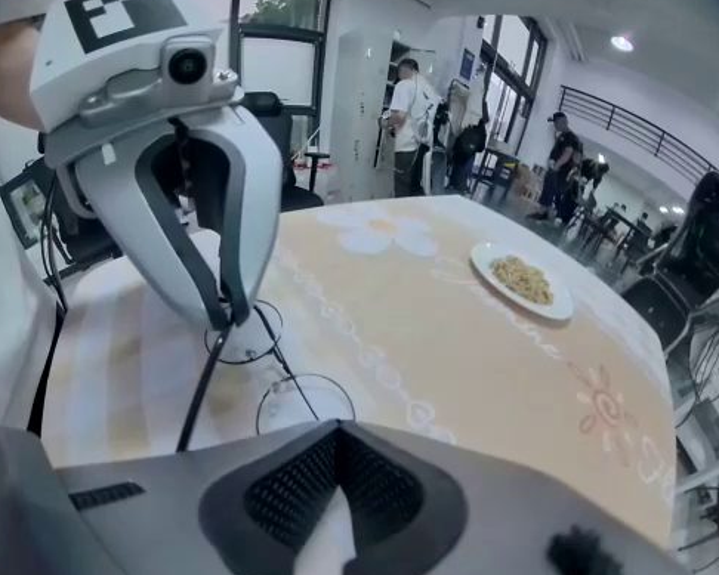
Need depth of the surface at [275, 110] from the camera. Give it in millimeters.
1313 mm
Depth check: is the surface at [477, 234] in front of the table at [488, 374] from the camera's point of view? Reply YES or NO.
NO
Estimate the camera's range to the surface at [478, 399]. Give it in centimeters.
13.1 cm
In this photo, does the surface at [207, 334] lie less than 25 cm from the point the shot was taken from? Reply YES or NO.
YES
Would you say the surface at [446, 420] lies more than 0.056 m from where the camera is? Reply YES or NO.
YES
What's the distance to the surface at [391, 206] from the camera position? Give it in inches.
16.1 in
